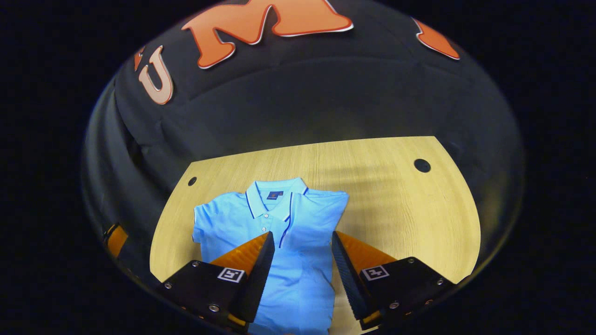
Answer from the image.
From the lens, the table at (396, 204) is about 25.8 cm away.
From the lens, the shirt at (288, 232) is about 27.5 cm away.
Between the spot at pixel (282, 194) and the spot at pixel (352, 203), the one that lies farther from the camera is the spot at pixel (282, 194).
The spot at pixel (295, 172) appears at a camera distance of 40.1 cm.
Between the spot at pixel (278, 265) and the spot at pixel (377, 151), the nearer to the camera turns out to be the spot at pixel (278, 265).
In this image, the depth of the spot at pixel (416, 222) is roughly 21.5 cm.
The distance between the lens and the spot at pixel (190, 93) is 29.1 cm.
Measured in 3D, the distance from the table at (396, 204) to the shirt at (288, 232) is 23.2 cm.
